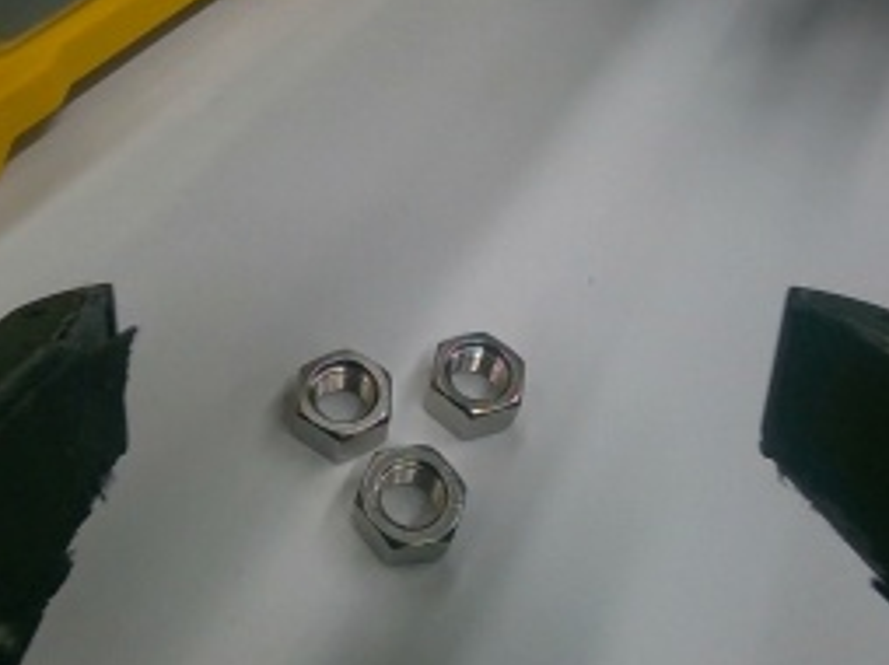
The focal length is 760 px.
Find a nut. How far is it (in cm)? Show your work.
Location: (411, 530)
Edges: (409, 449), (409, 561)
Size in the image = 561 − 449 = 112 px
True size ≈ 2.2 cm
Distance = focal length × true size / size in the image = 760 × 2.2 / 112 = 14.9 cm
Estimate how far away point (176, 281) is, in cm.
19.3
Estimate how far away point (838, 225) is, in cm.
22.5
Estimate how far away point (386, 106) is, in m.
0.24
